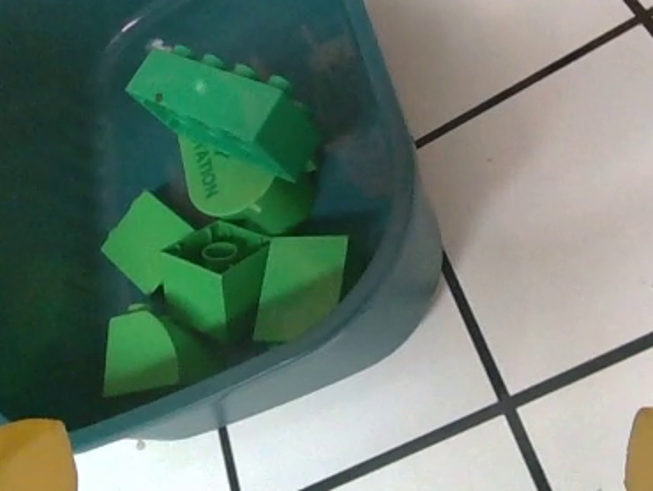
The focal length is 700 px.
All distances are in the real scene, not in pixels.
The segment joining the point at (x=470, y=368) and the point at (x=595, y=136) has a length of 9 cm.
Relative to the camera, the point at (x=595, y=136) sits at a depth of 23 cm.
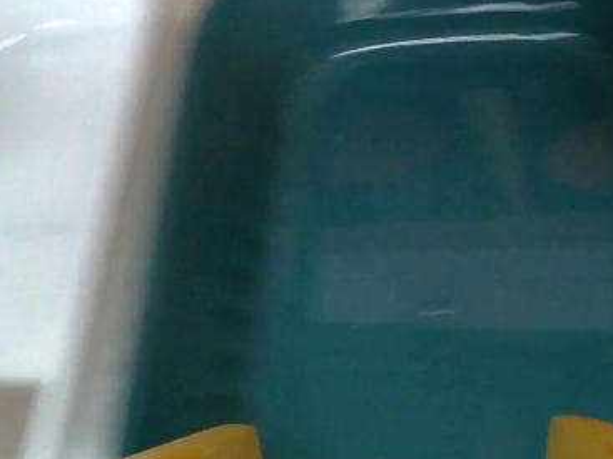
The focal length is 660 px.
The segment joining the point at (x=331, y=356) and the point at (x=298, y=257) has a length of 4 cm.
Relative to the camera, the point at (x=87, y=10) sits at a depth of 35 cm.
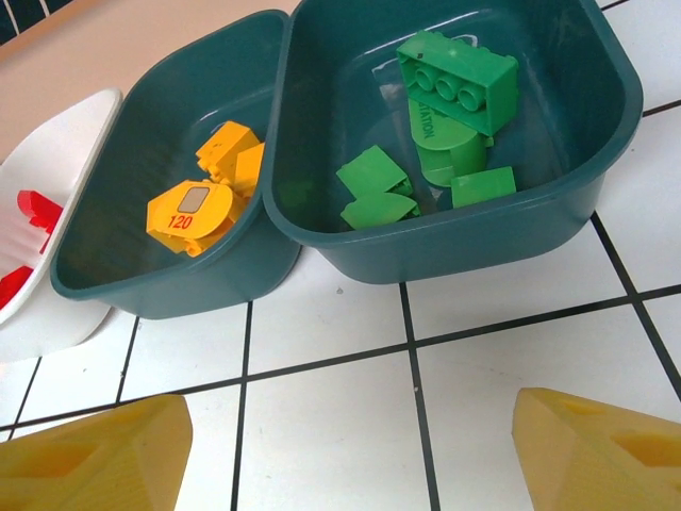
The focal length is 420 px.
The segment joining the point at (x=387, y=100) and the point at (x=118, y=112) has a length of 22 cm.
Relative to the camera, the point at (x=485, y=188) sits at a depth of 22 cm.
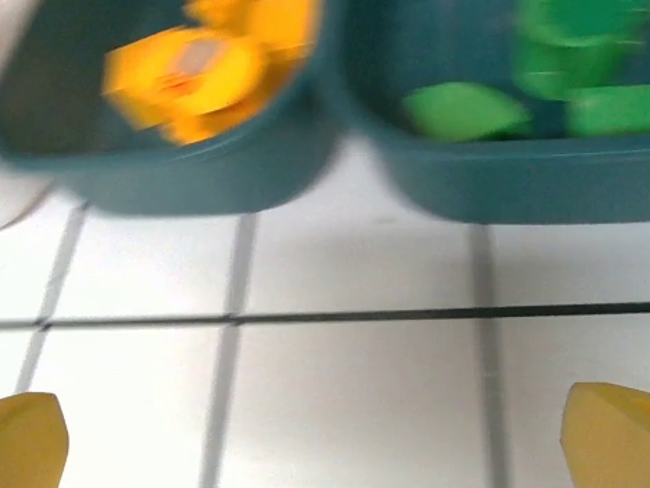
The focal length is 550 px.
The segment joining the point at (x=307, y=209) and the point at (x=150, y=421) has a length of 11 cm.
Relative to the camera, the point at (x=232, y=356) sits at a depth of 22 cm.
